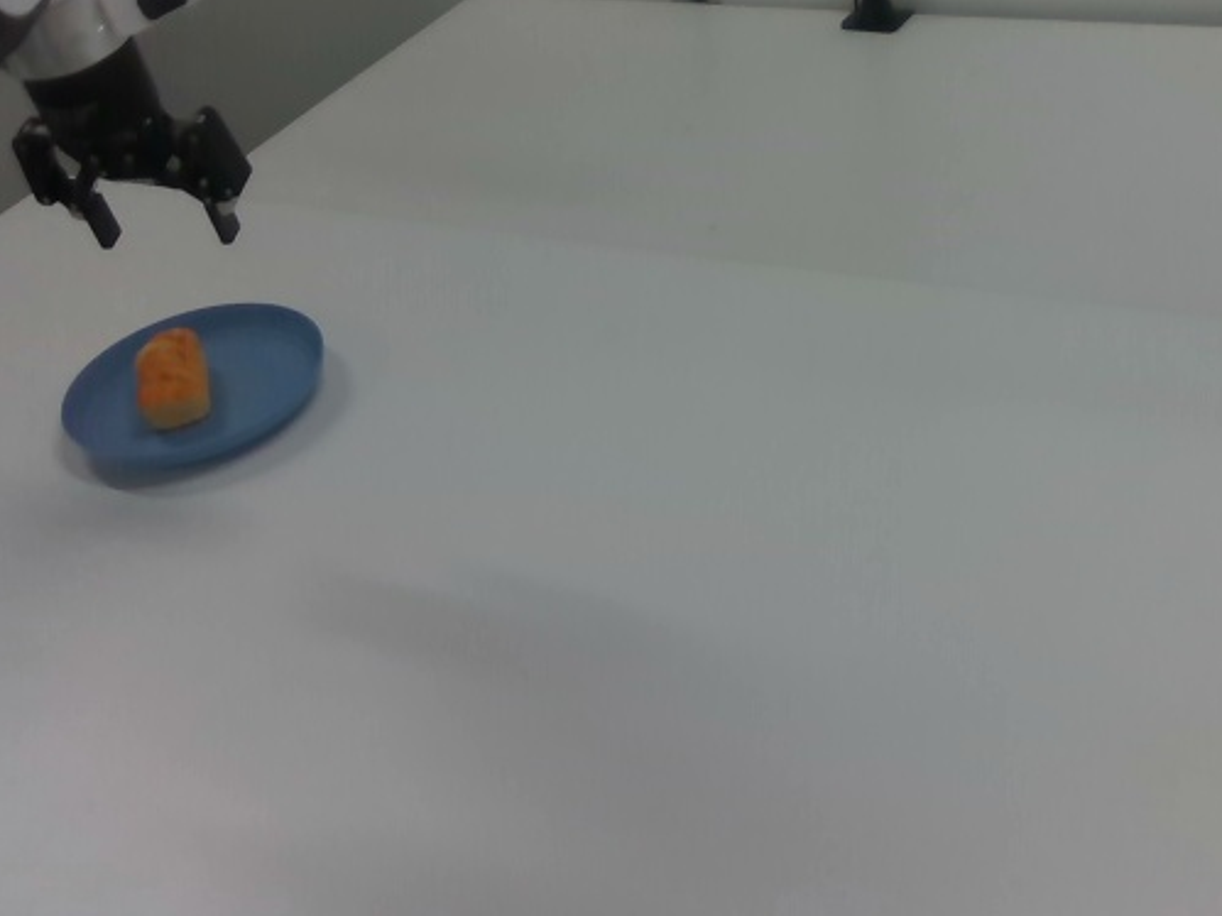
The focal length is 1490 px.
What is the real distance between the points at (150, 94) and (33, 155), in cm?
10.5
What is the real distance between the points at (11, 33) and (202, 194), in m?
0.214
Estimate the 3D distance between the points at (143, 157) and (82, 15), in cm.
11.8
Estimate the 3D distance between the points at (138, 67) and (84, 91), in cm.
4.1
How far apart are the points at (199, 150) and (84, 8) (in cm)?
12.3
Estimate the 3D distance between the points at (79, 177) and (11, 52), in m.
0.122
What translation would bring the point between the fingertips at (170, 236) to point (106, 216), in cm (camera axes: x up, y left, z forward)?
1.4, 4.5, -0.4
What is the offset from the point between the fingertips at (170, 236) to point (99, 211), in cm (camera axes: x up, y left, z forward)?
1.7, 4.6, -1.3
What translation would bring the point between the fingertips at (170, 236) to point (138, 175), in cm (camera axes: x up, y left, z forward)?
3.9, 0.1, -5.5
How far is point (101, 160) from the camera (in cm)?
100.9
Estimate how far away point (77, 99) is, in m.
0.951
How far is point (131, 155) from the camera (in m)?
1.002
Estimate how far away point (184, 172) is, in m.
1.024
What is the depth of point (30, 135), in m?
1.016
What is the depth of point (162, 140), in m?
1.002
